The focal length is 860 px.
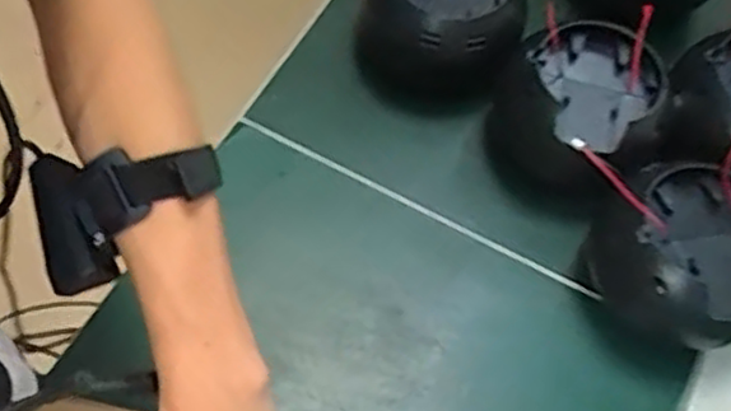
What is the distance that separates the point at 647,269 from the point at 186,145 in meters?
0.338

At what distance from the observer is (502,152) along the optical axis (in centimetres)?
70.7

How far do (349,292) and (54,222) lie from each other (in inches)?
10.73

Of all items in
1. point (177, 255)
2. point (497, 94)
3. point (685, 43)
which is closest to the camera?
point (177, 255)

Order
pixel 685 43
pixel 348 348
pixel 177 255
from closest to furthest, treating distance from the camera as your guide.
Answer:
pixel 177 255 → pixel 348 348 → pixel 685 43

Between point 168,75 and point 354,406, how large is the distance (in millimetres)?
301

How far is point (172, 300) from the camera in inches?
15.25

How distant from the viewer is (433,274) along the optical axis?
66.1cm

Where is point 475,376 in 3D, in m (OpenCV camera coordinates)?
(0.078, 0.123, 0.624)

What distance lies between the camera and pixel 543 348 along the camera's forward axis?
0.634 metres

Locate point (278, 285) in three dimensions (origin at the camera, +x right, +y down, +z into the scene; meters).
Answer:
(-0.066, 0.060, 0.642)

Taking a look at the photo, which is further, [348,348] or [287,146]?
[287,146]

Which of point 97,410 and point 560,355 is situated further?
point 560,355

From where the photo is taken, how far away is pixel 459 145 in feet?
2.397

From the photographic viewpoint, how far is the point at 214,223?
1.341ft

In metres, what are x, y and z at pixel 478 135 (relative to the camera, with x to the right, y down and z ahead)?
(0.092, -0.058, 0.719)

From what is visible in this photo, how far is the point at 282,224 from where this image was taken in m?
0.672

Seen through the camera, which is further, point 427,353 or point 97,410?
point 427,353

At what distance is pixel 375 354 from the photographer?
62.5 centimetres

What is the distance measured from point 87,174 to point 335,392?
27.8 cm

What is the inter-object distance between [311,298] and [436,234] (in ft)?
0.365

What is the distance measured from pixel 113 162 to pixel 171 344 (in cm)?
8.8

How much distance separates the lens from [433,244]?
2.207 feet
